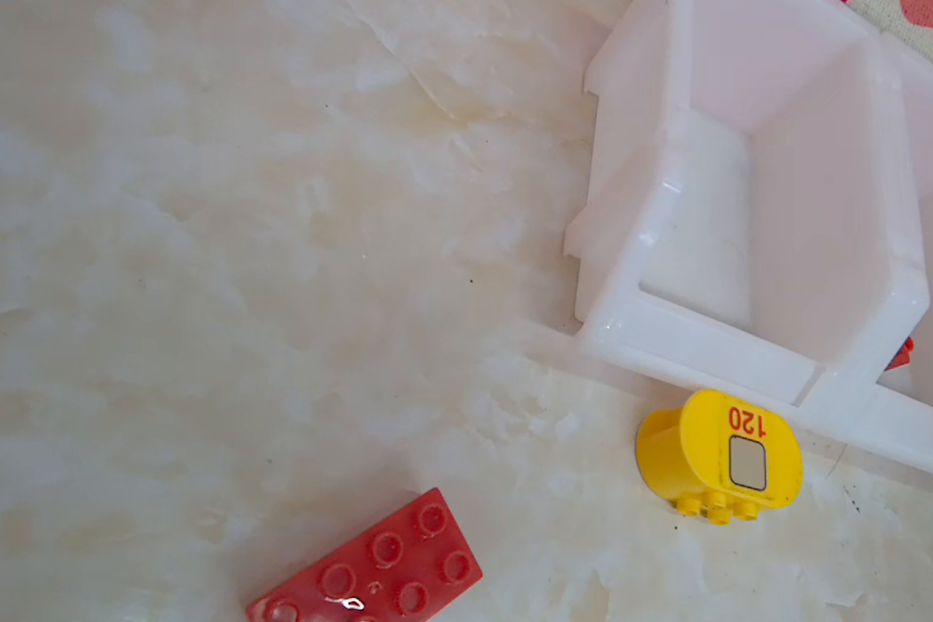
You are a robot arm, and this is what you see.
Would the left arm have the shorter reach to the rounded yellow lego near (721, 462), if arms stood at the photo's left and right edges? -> No.
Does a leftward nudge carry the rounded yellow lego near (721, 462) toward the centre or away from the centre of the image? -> Toward the centre.
